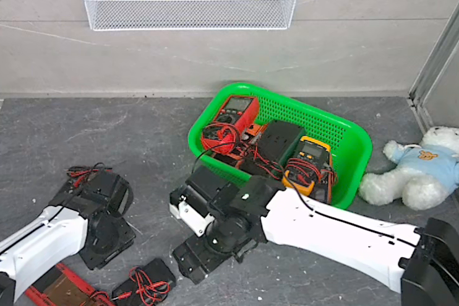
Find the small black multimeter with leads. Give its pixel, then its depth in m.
(146, 285), 0.855 m
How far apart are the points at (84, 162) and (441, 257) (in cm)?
79.0
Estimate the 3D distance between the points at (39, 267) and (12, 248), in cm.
4.4
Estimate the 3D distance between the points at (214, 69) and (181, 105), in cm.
13.0
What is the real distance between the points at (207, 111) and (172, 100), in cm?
17.6
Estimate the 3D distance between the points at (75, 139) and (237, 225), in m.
0.64
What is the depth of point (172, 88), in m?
1.26
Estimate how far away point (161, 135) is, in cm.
114.2
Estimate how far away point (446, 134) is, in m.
1.02
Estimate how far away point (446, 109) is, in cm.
117.3
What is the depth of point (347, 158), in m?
1.05
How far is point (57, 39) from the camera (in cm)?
112.3
